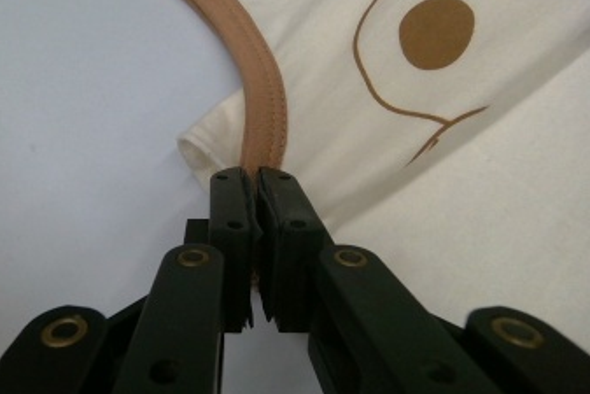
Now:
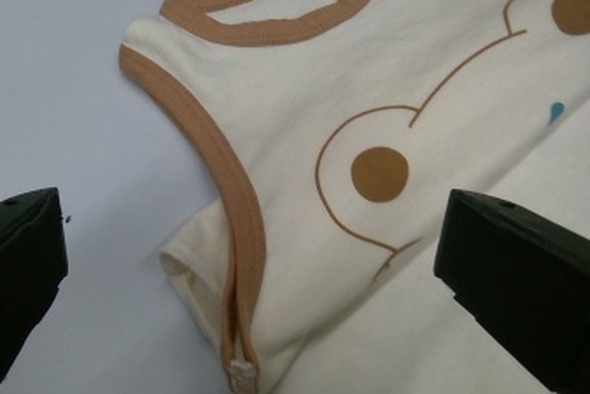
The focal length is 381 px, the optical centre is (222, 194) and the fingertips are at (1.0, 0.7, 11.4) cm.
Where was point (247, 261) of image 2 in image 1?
[261, 150]
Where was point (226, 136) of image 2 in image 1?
[250, 15]
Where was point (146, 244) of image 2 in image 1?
[169, 141]
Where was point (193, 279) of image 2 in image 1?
[215, 172]
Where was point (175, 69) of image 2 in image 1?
out of view
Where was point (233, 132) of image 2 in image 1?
[259, 9]
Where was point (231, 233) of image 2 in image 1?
[246, 119]
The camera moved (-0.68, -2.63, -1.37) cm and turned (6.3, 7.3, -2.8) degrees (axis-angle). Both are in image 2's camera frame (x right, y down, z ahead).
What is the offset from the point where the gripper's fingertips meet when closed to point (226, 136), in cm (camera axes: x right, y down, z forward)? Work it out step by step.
In image 1: (250, 15)
Lens distortion: small
Without the rotation = (250, 15) rotated by (-6.3, -7.3, 2.8) degrees = (209, 65)
Disparity in y = 65 - 136 = -71 px
Pixels from centre = 65 - 194 = -129 px
Depth = (focal length * move down - pixels from centre * move ahead) / disparity = (381 * (-2.63) - (-129) * (-1.37)) / (-71) = (-1002.03 - 176.73) / (-71) = -1178.76 / (-71) = 16.6 cm
Right of the camera = (x - centre x) * depth / focal length = (226 - 222) * 16.6 / 381 = 0.2 cm
Down from the camera = (y - centre y) * depth / focal length = (136 - 194) * 16.6 / 381 = -2.5 cm
From the fingertips = (right, down, depth) - fingertips = (0.2, -2.5, 16.6) - (1.0, 0.7, 11.4) = (-0.8, -3.2, 5.2) cm
Would closing now pinch that exact spot? no
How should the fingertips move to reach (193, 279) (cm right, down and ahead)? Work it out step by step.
In image 1: (215, 172)
Lens distortion: small
Without the rotation = (215, 172) rotated by (-6.3, -7.3, 2.8) degrees = (166, 212)
Disparity in y = 212 - 279 = -67 px
Pixels from centre = 212 - 194 = 18 px
Depth = (focal length * move down - pixels from centre * move ahead) / disparity = (381 * (-2.63) - 18 * (-1.37)) / (-67) = (-1002.03 - (-24.66)) / (-67) = -977.37 / (-67) = 14.6 cm
Right of the camera = (x - centre x) * depth / focal length = (193 - 222) * 14.6 / 381 = -1.1 cm
Down from the camera = (y - centre y) * depth / focal length = (279 - 194) * 14.6 / 381 = 3.3 cm
From the fingertips = (right, down, depth) - fingertips = (-1.1, 3.3, 14.6) - (1.0, 0.7, 11.4) = (-2.1, 2.6, 3.2) cm
Would closing now pinch that exact spot? no
